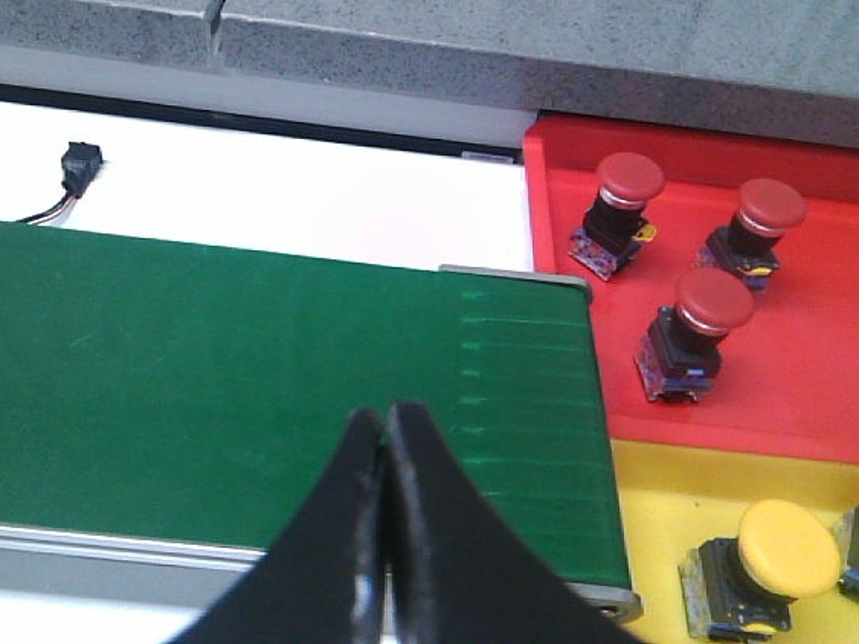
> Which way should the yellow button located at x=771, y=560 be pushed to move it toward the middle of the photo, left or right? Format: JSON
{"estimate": "left"}
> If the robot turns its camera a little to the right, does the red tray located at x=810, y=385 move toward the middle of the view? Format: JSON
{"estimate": "yes"}
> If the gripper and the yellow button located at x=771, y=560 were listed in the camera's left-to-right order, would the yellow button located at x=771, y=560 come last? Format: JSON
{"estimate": "yes"}
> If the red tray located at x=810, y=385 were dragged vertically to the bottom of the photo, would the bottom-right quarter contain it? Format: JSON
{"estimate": "yes"}
